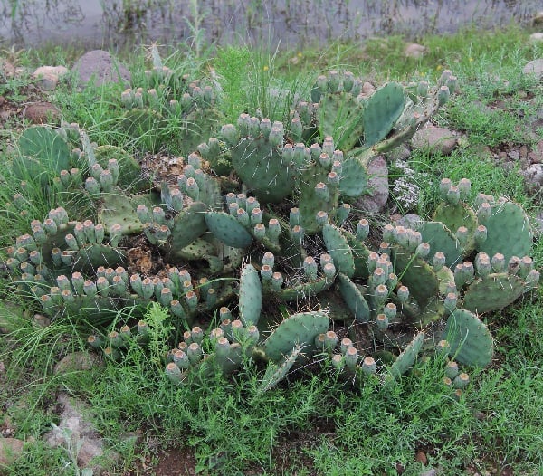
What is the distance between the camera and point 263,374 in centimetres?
288

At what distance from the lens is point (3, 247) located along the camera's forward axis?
3379 mm

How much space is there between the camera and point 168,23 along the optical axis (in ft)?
22.5

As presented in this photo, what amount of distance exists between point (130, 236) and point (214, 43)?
2.12 metres

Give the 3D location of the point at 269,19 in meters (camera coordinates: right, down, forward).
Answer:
(-0.02, -1.97, 6.57)

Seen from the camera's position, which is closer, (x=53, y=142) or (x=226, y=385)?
(x=226, y=385)

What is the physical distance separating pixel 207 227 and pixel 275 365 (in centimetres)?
73

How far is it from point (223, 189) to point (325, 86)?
81 cm

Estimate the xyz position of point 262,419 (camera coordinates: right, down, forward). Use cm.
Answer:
(-3, 66, 267)

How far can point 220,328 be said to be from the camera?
2.77 m

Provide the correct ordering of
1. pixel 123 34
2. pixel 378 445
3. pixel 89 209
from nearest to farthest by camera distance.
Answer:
1. pixel 378 445
2. pixel 89 209
3. pixel 123 34

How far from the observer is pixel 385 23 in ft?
22.6

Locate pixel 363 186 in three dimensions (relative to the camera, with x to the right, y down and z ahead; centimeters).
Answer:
(41, -23, 327)

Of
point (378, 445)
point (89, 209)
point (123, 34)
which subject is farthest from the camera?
point (123, 34)

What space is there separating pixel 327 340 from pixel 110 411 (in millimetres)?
862

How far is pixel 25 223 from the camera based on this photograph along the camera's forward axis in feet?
11.0

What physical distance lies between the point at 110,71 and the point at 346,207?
2.23 metres

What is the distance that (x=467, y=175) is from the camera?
384 centimetres

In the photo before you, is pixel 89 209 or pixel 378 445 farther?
pixel 89 209

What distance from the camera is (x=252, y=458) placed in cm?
265

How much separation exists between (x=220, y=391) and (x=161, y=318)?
0.35 meters

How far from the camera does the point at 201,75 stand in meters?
4.54

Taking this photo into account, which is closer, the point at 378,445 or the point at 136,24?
the point at 378,445
